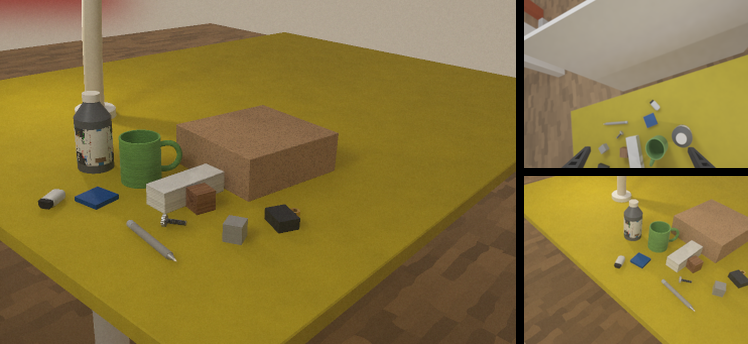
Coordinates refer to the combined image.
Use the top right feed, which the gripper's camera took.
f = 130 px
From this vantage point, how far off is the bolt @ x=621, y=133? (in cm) About 58.8 cm from the camera.
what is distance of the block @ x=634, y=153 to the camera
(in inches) 20.9 in or so.
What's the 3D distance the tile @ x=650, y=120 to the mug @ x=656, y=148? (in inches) ~4.3 in
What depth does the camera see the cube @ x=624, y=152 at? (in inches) I'd estimate 21.6 in.
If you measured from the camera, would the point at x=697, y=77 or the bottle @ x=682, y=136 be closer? The bottle @ x=682, y=136 is closest.
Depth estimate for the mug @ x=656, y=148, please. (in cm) Estimated at 53.6 cm.
